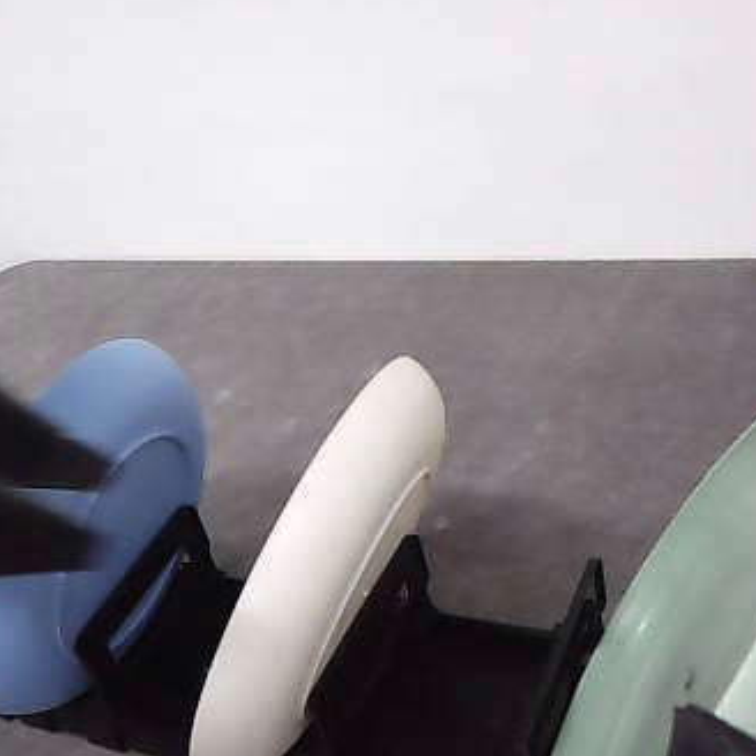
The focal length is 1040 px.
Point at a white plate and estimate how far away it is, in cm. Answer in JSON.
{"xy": [356, 503], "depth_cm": 37.8}
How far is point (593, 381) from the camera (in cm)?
67.4
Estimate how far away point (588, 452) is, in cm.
62.1
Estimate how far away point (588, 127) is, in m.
0.725
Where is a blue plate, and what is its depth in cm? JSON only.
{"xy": [125, 399], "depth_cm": 48.1}
